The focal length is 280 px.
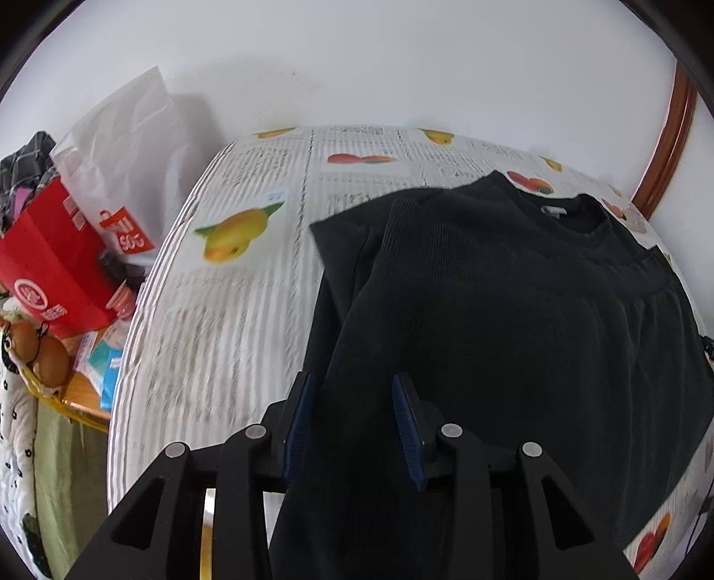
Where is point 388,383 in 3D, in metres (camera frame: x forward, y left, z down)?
(0.123, -0.016, 0.035)

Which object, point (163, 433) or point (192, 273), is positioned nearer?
point (163, 433)

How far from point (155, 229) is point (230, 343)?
307 mm

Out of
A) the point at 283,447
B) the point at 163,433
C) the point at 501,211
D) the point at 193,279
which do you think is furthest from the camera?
the point at 501,211

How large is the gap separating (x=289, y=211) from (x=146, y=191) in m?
0.257

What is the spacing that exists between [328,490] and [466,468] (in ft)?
0.231

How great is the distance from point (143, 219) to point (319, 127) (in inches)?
11.73

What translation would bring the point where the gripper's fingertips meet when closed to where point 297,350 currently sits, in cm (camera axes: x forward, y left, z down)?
(3.3, 3.3, -0.9)

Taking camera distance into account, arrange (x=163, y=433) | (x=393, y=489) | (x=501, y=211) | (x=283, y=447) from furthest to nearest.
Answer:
(x=501, y=211) → (x=163, y=433) → (x=393, y=489) → (x=283, y=447)

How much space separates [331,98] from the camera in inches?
12.76

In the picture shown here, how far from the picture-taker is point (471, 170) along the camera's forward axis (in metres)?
0.296

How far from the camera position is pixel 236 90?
29.0 cm

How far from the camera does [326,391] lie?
12.2cm

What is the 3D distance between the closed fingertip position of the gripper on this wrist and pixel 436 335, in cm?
5.0

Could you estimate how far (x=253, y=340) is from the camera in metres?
0.167

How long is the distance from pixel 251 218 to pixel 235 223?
0.015 m

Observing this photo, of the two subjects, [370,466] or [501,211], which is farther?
[501,211]

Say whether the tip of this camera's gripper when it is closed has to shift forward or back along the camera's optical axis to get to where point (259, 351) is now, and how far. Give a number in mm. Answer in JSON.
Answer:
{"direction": "forward", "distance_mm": 32}

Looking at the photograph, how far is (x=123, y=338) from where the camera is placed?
34.5 cm

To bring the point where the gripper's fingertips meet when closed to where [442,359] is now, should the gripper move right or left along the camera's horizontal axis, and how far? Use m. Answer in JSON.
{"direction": "right", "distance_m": 0.046}

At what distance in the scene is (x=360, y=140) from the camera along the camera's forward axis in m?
0.323

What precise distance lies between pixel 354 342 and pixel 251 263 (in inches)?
4.55

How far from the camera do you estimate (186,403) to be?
0.466 ft

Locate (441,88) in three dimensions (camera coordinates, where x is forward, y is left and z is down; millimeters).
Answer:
(307, -138, -339)

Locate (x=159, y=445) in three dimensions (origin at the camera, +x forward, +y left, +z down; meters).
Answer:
(0.124, 0.120, 0.085)

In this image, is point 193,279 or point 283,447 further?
point 193,279

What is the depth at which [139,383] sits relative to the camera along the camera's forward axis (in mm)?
145
